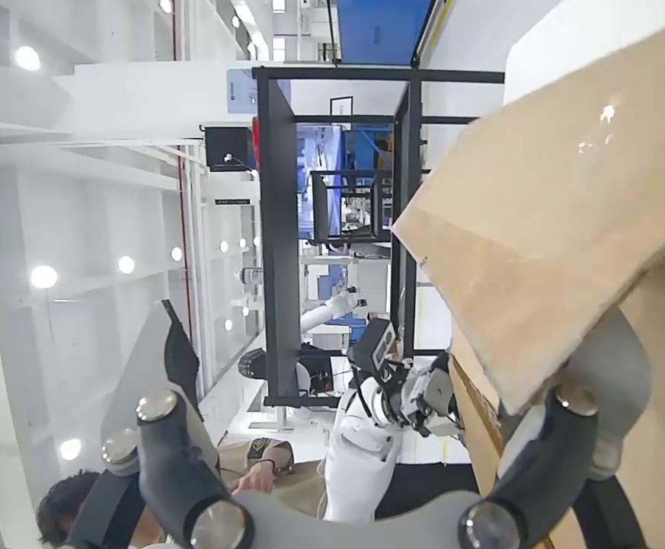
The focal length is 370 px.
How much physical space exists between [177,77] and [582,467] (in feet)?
12.85

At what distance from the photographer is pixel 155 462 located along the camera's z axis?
0.07 meters

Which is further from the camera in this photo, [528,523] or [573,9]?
[573,9]

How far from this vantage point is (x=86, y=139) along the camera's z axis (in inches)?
142.30

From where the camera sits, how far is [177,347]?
107mm

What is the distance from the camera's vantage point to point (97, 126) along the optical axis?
3516 mm

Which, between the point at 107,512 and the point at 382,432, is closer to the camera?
the point at 107,512

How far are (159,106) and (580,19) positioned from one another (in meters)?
3.71

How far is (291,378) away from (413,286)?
40.6 centimetres

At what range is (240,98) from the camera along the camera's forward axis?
3228mm

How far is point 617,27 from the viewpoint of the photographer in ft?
1.06

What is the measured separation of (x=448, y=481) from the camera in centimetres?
90.9

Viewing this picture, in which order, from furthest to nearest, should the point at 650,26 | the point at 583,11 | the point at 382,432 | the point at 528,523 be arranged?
the point at 382,432 → the point at 583,11 → the point at 650,26 → the point at 528,523

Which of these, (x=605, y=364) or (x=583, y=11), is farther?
(x=583, y=11)

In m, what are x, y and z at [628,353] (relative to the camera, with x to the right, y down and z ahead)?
(0.063, 0.018, 0.072)

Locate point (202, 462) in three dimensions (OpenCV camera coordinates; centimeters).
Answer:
(-2.5, 3.7, 7.6)

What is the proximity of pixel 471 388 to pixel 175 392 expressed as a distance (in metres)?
0.31

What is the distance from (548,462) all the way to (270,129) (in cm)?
81.9

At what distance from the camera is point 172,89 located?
330.0 centimetres

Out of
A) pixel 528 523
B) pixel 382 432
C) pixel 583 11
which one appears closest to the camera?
pixel 528 523

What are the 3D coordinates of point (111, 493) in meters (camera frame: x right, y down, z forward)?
(-0.045, 0.044, 0.079)

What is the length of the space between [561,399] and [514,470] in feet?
0.06

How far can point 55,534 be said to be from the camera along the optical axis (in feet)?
2.98
